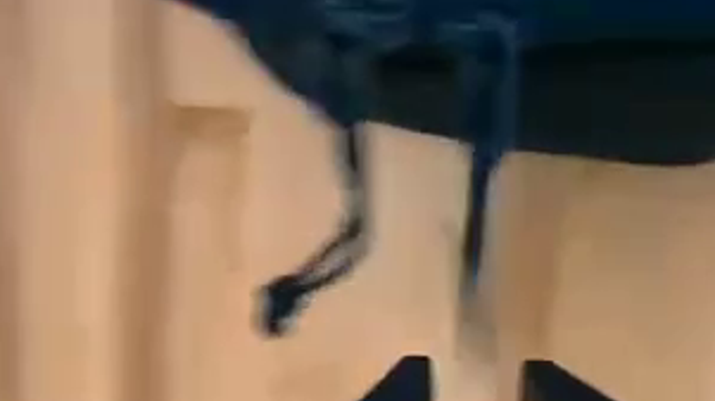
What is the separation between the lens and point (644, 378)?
0.200 m

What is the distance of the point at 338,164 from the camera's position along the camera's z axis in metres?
0.222

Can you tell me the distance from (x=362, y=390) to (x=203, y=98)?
3.85 inches

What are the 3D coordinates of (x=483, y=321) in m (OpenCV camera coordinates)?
(0.035, 0.034, 0.212)

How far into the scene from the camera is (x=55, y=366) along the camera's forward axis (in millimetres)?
250

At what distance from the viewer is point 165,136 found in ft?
0.777

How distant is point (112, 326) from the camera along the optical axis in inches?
9.60

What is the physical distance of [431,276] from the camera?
0.216 m

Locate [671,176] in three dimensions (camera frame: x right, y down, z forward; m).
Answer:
(0.082, -0.006, 0.198)

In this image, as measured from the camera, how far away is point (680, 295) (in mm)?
197

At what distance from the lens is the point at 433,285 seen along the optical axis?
215mm

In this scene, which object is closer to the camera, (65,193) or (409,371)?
(409,371)

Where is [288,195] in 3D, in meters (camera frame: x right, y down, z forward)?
(-0.020, -0.001, 0.227)

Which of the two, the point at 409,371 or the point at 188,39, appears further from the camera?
the point at 188,39

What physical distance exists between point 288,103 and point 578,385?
0.151 meters

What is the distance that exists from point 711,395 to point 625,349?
25 mm

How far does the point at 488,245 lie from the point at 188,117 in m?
0.096

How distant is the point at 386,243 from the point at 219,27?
0.079m

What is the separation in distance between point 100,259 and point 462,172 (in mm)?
116

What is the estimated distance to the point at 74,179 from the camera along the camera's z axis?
9.68 inches

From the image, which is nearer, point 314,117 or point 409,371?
point 409,371
